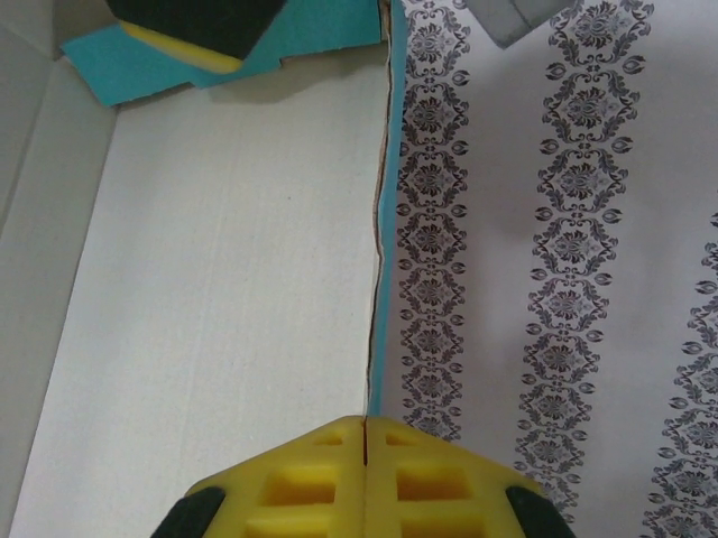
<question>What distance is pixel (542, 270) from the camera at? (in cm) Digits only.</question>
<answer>41.9</answer>
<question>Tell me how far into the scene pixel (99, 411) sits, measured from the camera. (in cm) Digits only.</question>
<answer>15.1</answer>
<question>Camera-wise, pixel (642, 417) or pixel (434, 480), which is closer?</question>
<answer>pixel (434, 480)</answer>
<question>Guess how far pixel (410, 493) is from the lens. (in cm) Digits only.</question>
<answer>7.2</answer>
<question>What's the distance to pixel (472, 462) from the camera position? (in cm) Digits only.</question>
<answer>7.0</answer>
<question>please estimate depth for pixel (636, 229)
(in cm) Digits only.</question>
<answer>37.6</answer>
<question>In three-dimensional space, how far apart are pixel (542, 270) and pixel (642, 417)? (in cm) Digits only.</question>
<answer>18.1</answer>
